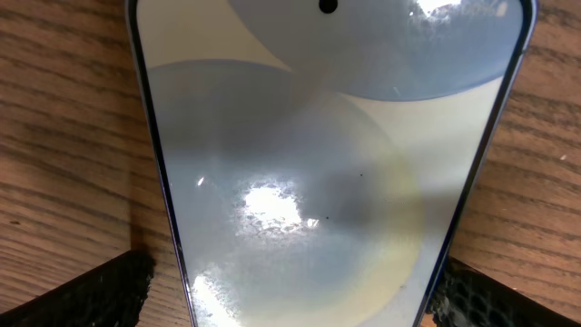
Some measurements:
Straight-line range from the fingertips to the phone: 0.058 m.
